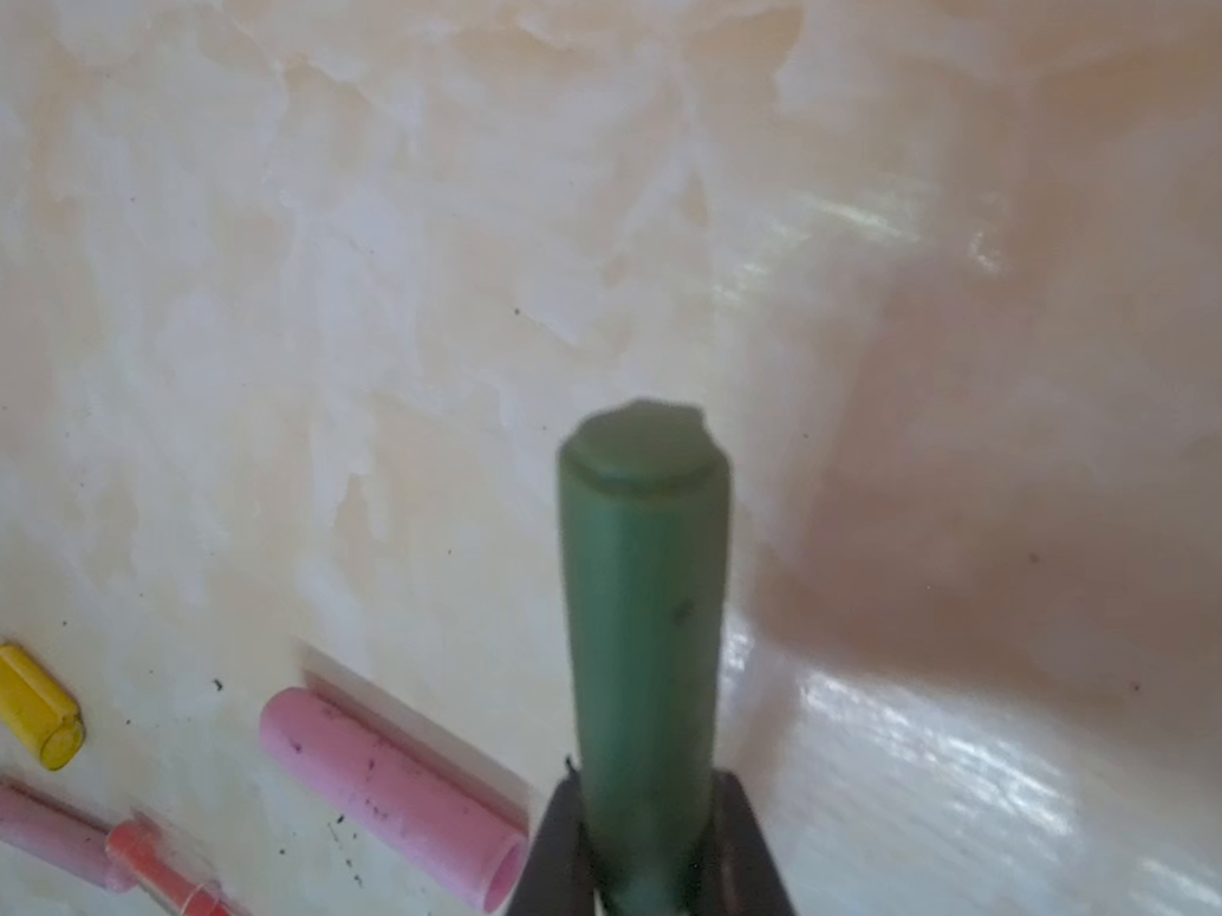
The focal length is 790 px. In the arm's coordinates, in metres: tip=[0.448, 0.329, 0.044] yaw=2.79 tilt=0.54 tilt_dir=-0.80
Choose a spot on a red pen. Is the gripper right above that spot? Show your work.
Red pen: at (194, 902)
Going straight down, the gripper lands at: (715, 693)
Offset right in the image ≈ -0.142 m
Offset up in the image ≈ -0.104 m
Image right, in the arm's axes = (cos(yaw), sin(yaw)) = (cos(2.79), sin(2.79)) = (-0.939, 0.344)
Image up, in the arm's axes = (-sin(yaw), cos(yaw)) = (-0.344, -0.939)
Move = offset right × image right + offset up × image up = -0.142 × (-0.939, 0.344) + (-0.104) × (-0.344, -0.939) = (0.169, 0.049) m
Goal = tip + move = (0.448, 0.329) + (0.169, 0.049) = (0.617, 0.378) m
Length of the move = √(0.169² + 0.049²) = 0.176 m
Lined up (within 0.02 m)? 0.176 ≥ 0.02, so no
